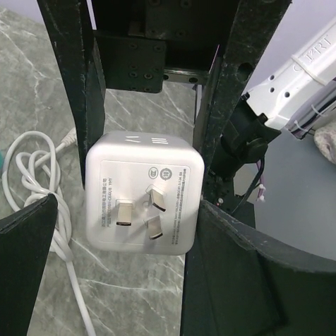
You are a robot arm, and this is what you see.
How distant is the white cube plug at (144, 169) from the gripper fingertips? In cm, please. 2.9
